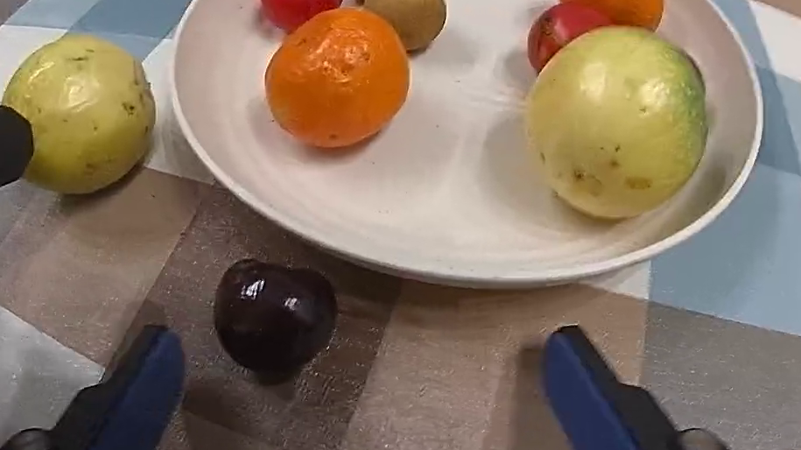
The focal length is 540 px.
**Question:** To get to the small dark glossy purple-brown fruit near (275, 317) in this view, which way must the white plate near (446, 198) slide, left or right?
**Answer:** Left

**Question:** On screen, relative to the white plate near (446, 198), is the small dark glossy purple-brown fruit near (275, 317) up or down?
**Answer:** Down

**Question:** In the robot's view, is the small dark glossy purple-brown fruit near (275, 317) wider than 1 cm?
**Answer:** Yes

